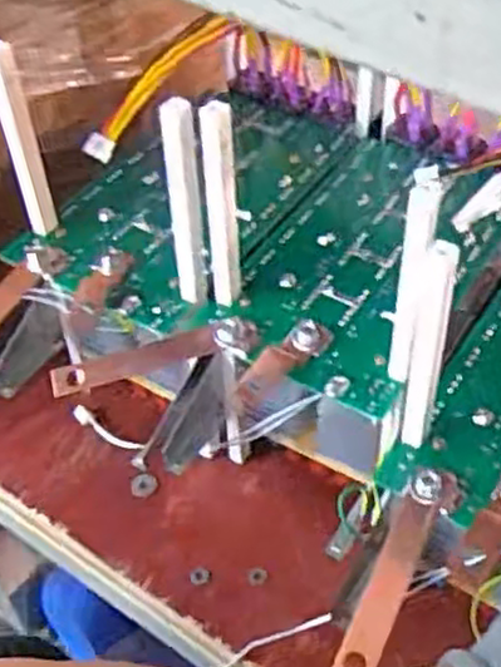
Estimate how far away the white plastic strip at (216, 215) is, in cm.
47.9
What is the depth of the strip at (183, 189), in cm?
48.2
